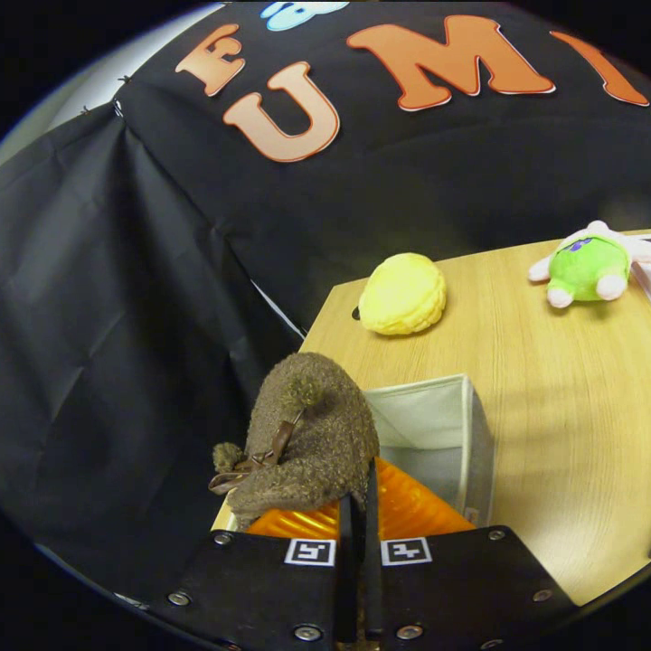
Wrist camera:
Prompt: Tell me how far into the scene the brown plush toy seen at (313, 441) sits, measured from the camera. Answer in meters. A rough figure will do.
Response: 0.12 meters

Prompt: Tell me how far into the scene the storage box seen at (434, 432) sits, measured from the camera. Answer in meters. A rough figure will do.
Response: 0.28 meters

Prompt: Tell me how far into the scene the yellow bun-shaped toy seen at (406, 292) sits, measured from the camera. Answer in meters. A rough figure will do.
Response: 0.46 meters

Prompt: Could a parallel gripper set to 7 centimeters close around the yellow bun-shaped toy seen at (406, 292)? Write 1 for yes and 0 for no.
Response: 0

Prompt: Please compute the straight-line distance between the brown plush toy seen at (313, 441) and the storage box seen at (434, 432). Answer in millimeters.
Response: 193 millimeters

